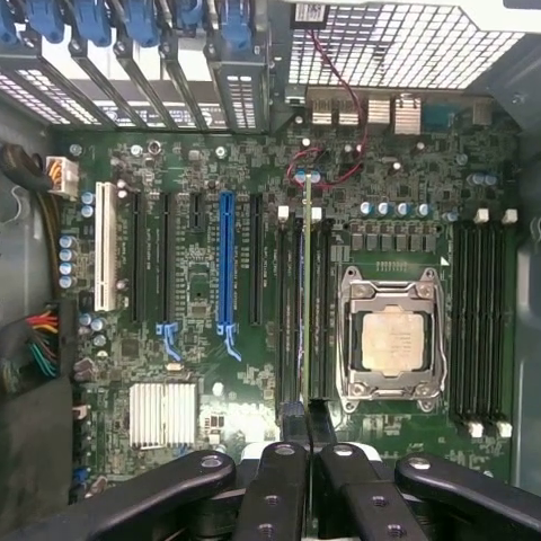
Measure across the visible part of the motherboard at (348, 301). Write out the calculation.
True span ≈ 30.4 cm
Opposite edges: (80, 310), (510, 296)
Span in pixels = √((510 − 80)² + (310 − 296)²) = 430 px
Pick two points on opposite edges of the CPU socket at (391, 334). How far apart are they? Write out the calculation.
True span ≈ 8.3 cm
Opposite edges: (391, 281), (391, 399)
Span in pixels = 399 − 281 = 118 px
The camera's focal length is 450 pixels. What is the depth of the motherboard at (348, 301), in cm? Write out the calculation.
Depth = focal length × true span ÷ span in pixels = 450 × 30.4 ÷ 430 = 31.8 cm
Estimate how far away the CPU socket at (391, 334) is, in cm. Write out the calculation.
Depth = focal length × true span ÷ span in pixels = 450 × 8.3 ÷ 118 = 31.7 cm
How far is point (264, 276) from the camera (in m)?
0.31
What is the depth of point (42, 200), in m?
0.29
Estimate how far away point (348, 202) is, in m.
0.31
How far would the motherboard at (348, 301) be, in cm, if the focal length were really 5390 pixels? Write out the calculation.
Depth = focal length × true span ÷ span in pixels = 5390 × 30.4 ÷ 430 = 381.1 cm
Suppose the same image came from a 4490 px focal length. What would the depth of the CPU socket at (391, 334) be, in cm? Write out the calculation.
Depth = focal length × true span ÷ span in pixels = 4490 × 8.3 ÷ 118 = 315.8 cm
